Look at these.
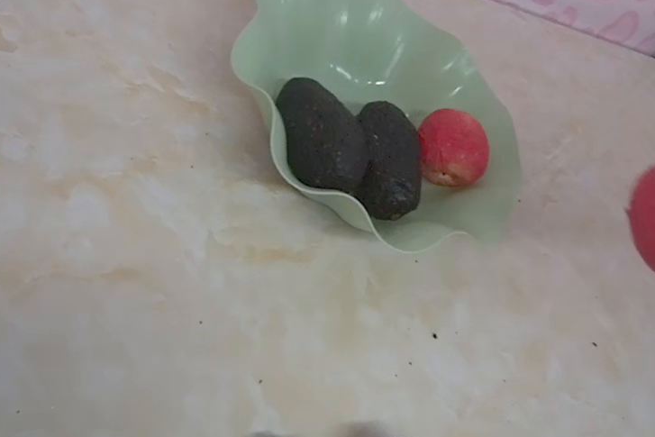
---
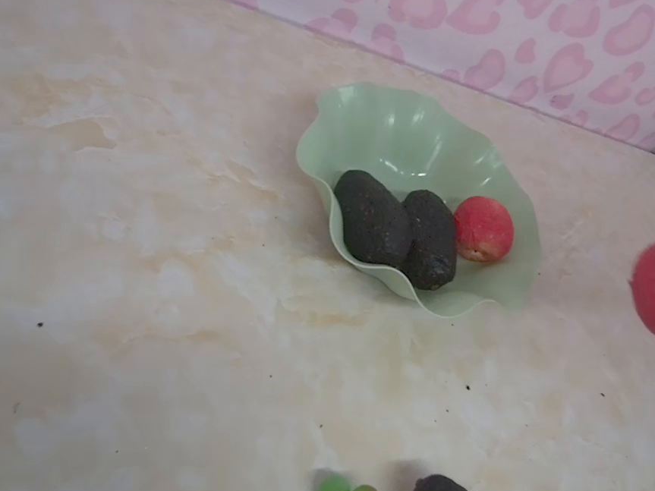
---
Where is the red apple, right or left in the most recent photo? Right.
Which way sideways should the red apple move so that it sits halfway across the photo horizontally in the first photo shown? Left.
